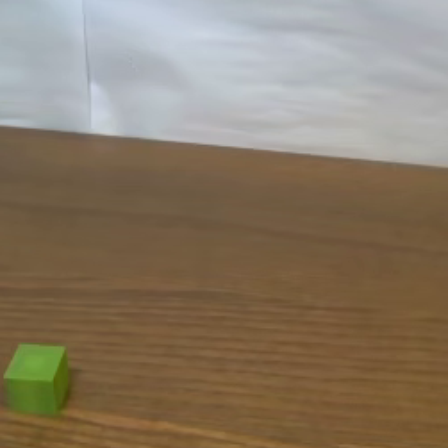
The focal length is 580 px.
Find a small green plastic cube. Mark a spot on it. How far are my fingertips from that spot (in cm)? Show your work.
Where the fingertips would meet: at (228, 429), depth ~ 9.8 cm
Small green plastic cube: at (36, 377), depth ~ 30.6 cm
Forward = object depth - fingertip depth = 30.6 - 9.8 = 20.8 cm
Right of the fingertips ~ -10.0 cm
Down from the fingertips ~ 3.5 cm
Distance = sqrt(forward**2 + right**2 + down**2) = sqrt(20.8**2 + (-10.0)**2 + 3.5**2) = 23.3 cm
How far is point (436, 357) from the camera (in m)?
0.373
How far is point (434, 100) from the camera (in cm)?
58.4
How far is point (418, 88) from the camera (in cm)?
57.9
